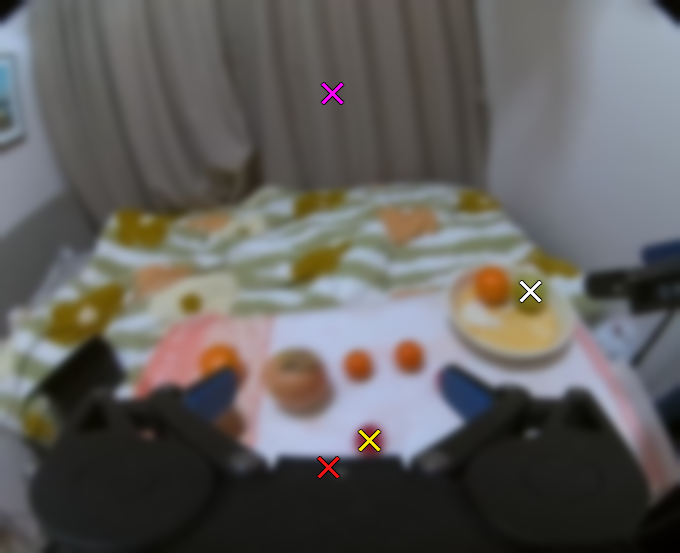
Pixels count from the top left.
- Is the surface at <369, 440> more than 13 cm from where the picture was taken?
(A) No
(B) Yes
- (B)
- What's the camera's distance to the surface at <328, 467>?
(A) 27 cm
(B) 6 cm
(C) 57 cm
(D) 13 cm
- (B)
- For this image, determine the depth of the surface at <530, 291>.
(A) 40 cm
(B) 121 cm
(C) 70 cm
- (A)
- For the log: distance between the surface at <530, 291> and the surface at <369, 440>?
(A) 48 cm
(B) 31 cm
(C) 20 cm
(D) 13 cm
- (B)
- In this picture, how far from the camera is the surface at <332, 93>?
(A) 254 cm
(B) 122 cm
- (B)
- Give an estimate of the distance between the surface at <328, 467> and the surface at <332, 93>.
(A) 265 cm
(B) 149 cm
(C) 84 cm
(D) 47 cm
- (B)
